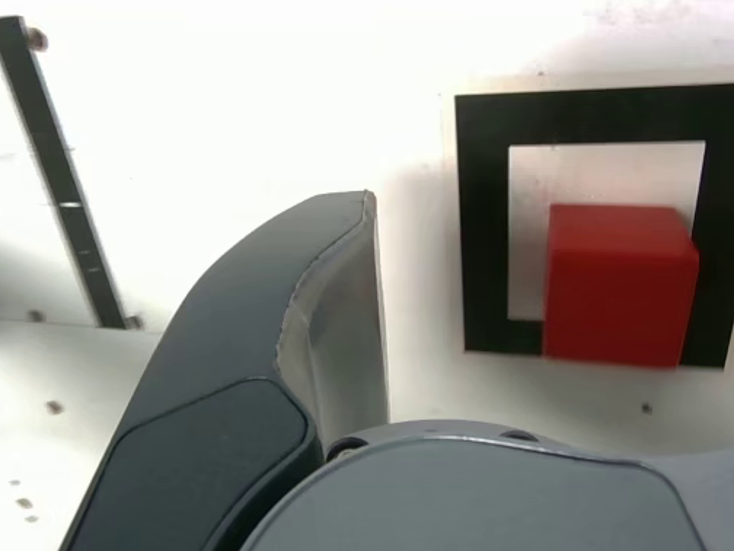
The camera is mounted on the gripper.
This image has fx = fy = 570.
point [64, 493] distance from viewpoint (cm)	38.5
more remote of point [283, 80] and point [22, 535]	point [22, 535]
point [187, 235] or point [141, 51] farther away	point [187, 235]
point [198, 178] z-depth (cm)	23.6
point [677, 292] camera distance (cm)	16.5
